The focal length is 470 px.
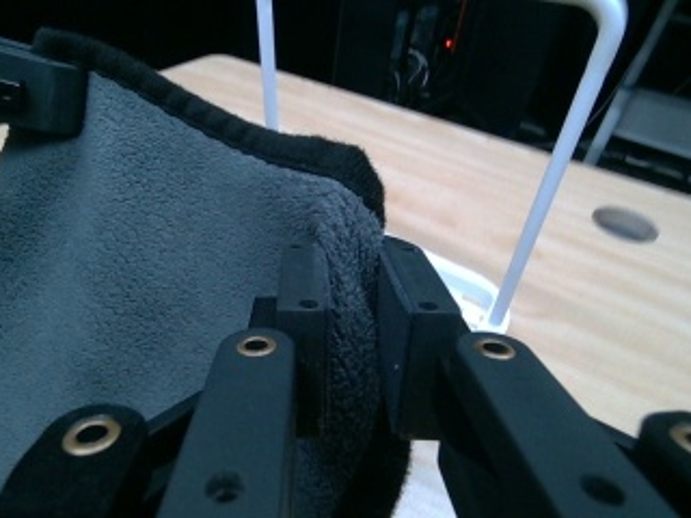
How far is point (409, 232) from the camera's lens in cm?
37.0

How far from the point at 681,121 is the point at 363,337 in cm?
167.8

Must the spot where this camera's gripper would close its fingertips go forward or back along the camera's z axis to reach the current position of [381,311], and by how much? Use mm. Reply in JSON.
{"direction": "back", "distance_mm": 22}

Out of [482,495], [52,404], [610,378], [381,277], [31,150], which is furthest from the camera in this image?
[610,378]

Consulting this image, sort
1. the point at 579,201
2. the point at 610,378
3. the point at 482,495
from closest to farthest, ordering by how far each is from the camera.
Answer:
the point at 482,495 < the point at 610,378 < the point at 579,201

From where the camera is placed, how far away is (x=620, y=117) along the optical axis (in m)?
1.476

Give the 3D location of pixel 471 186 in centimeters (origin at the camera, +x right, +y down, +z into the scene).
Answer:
(11.2, -6.5, 43.0)

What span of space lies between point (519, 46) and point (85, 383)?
1.708m

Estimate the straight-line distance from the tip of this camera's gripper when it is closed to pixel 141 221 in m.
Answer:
0.070

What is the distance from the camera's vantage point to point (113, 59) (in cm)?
14.8

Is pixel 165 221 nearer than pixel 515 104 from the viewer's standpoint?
Yes

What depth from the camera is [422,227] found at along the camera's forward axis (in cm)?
37.5

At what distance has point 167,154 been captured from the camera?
0.135 m

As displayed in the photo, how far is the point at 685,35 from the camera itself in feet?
4.887

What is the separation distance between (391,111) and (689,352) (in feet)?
1.211

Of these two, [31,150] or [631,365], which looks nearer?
[31,150]

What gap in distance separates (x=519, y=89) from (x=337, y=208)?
5.349ft

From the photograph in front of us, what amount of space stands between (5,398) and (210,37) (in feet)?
4.986

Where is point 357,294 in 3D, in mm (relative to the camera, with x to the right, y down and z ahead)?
(2, 7, 94)

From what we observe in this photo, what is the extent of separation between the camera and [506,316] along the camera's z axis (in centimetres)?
27.1

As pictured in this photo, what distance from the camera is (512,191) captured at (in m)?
0.431

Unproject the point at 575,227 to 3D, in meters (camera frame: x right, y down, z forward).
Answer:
(0.185, -0.025, 0.394)

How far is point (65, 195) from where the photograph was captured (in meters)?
0.151

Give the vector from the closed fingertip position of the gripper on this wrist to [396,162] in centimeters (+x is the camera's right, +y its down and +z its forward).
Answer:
(4.7, -9.8, 34.1)

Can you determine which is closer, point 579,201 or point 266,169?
point 266,169

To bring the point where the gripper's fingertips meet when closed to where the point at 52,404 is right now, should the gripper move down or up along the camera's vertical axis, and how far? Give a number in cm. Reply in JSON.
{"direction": "down", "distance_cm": 3.7}
